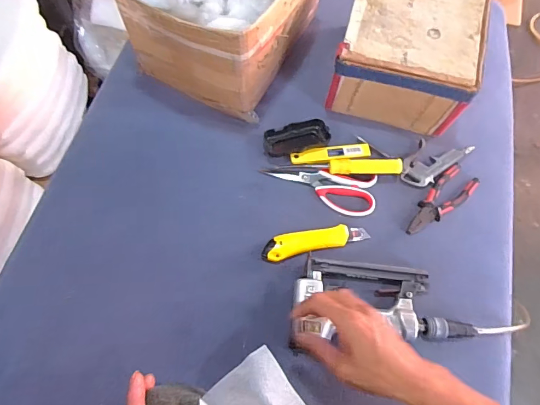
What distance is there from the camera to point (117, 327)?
0.570 m

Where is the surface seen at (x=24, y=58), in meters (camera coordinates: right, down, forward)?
(-0.774, -0.456, 1.125)

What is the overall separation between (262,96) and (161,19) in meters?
0.221

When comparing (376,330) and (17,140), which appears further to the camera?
(17,140)

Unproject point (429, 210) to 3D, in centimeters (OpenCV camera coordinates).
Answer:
(25.3, 1.4, 62.3)

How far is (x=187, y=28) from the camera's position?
50.7 centimetres

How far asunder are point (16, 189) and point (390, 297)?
1.134m

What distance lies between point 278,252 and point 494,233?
34.2 centimetres

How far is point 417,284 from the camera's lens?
1.865 feet

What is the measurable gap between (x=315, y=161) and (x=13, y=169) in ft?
3.220

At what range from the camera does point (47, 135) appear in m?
1.241

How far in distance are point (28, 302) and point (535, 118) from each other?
1.889 metres

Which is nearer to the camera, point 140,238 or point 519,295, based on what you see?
point 140,238

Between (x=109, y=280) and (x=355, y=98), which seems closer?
(x=109, y=280)

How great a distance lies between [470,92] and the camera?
1.873ft

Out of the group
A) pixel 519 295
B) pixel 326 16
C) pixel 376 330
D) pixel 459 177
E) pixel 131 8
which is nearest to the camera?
pixel 376 330

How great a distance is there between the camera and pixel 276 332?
0.546 meters

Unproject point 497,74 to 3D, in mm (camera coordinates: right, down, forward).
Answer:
(418, -237, 732)

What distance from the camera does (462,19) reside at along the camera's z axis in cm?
62.0

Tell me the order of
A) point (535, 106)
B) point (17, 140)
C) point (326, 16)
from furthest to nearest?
point (535, 106)
point (17, 140)
point (326, 16)

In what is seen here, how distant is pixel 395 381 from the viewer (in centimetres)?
36.5

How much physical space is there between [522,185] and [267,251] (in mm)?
1346

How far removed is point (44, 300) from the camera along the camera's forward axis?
54.8 centimetres
